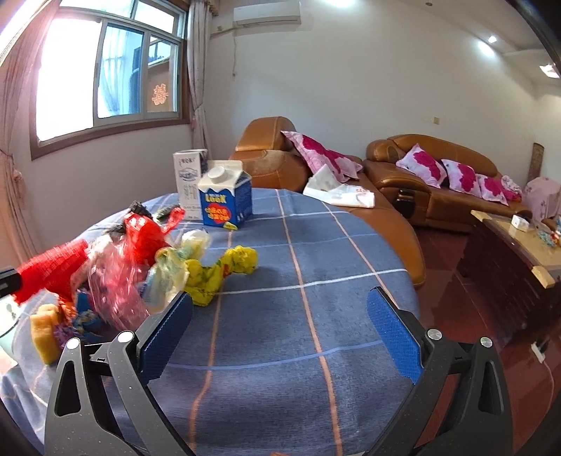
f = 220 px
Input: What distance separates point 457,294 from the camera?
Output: 0.94 metres
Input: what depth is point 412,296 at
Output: 0.20 metres
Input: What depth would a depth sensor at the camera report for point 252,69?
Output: 2.08 metres
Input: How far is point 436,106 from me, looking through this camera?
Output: 1.86 metres
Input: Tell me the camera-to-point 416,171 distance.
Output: 1.69 metres
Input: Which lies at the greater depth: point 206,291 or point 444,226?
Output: Point 444,226
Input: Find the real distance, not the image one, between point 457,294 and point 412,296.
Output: 1.26 metres
